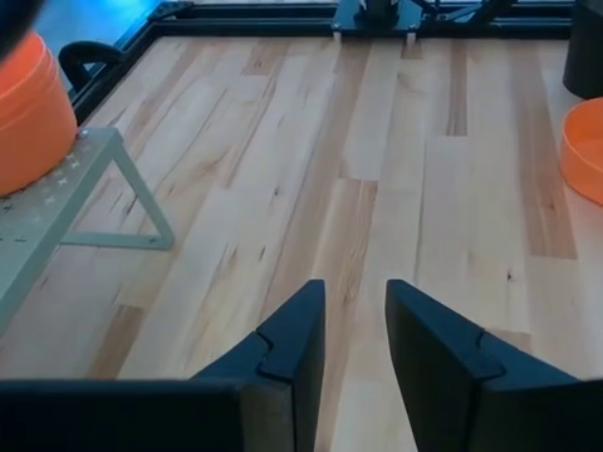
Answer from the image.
<question>How far from the camera would you say pixel 214,180 is? No need to be exact.</question>
<answer>Roughly 454 millimetres.</answer>
<question>Is the camera closer to pixel 189,225 than to pixel 38,68? Reply YES or NO.</question>
<answer>NO.</answer>
<question>Using depth, how far is pixel 591,158 from pixel 189,225? No need to be exact.</question>
<answer>Roughly 411 millimetres.</answer>
<question>Checking: how far is pixel 591,158 from my camera right now? No need to be exact.</question>
<answer>Roughly 394 millimetres.</answer>
<question>What depth does the camera see pixel 45,295 at? No need to be exact.</question>
<answer>Roughly 385 millimetres.</answer>
<question>how about pixel 87,251, is it farther than 200 millimetres from the camera
Reply YES or NO.</question>
<answer>YES.</answer>
<question>Give the depth of pixel 552,314 relative to the camera. No need to be exact.</question>
<answer>Roughly 306 millimetres.</answer>
